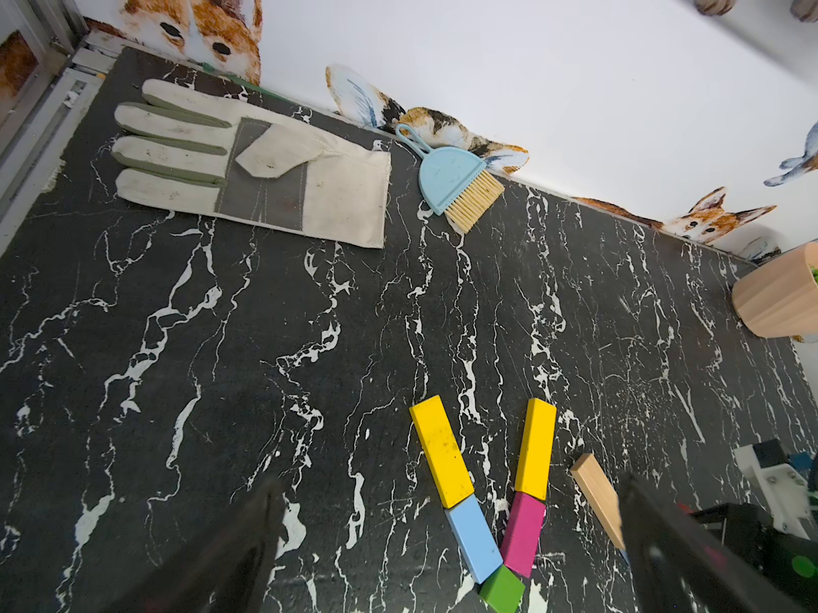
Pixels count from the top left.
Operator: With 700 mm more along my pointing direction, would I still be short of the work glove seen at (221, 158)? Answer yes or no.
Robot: no
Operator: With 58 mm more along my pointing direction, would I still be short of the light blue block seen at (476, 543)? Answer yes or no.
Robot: yes
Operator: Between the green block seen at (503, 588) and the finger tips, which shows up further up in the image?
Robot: the finger tips
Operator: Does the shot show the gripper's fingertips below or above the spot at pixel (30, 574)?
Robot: above
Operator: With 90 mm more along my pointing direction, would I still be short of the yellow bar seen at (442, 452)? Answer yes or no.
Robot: yes
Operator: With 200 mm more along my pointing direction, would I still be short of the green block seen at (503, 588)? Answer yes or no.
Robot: no
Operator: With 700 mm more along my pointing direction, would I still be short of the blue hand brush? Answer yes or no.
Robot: no
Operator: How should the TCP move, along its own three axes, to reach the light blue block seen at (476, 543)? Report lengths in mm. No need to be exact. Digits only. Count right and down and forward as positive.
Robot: [20, 227, 115]
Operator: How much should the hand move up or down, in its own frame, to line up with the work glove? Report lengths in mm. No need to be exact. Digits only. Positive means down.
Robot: -51
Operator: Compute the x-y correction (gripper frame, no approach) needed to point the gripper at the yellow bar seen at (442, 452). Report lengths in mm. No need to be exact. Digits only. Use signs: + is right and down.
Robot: [-11, 174]
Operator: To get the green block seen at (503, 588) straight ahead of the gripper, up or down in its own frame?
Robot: down
